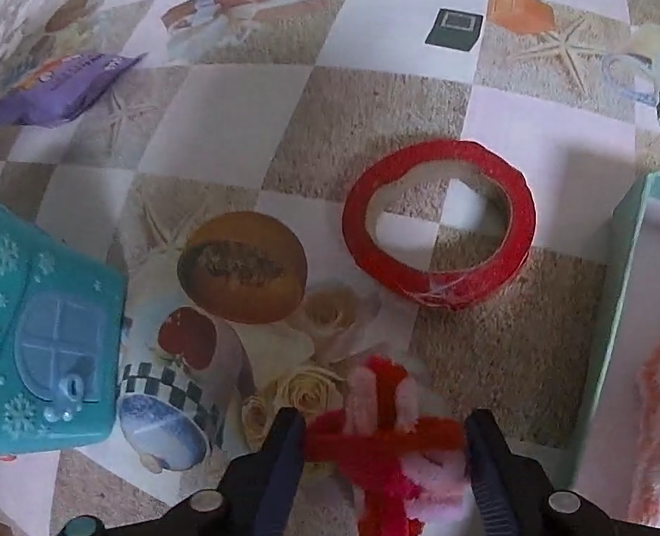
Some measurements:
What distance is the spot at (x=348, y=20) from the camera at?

7.0 in

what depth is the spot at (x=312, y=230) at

6.0 in

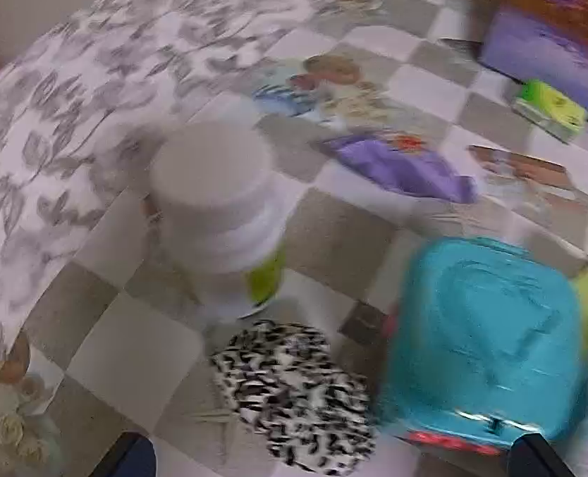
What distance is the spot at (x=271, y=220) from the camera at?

7.6 in

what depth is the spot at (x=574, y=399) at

5.4 in

